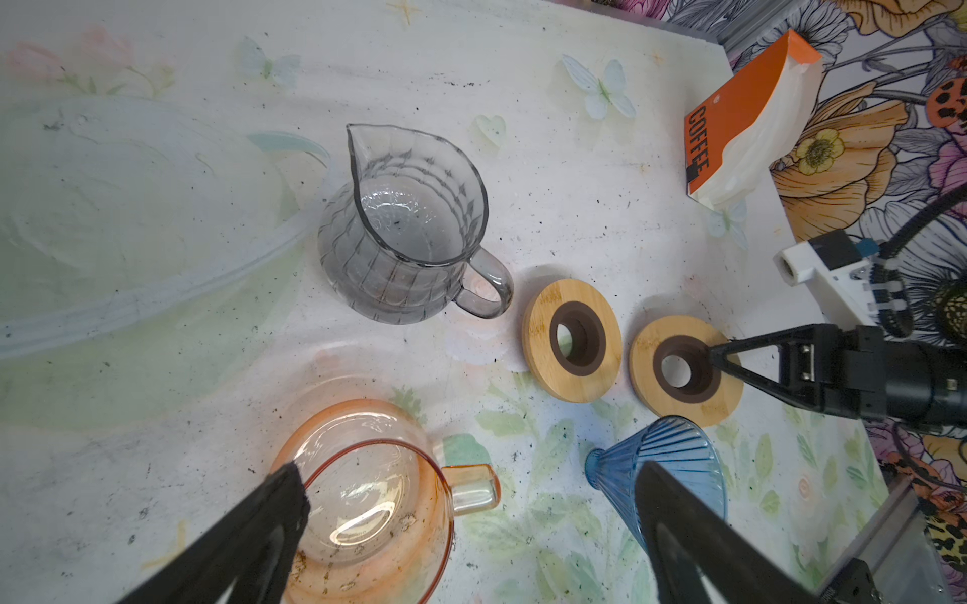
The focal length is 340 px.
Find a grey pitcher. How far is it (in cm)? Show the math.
Position in the image: (377, 258)
Endpoints: (406, 129), (419, 320)
Span in pixels = √((419 - 406)² + (320 - 129)²) = 191 px
Real span ≈ 11.8 cm
Distance = focal length · real span / span in pixels = 340 · 11.8 / 191 = 21.0 cm
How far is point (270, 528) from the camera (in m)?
0.077
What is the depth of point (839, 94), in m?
0.527
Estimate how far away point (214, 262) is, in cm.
22.3
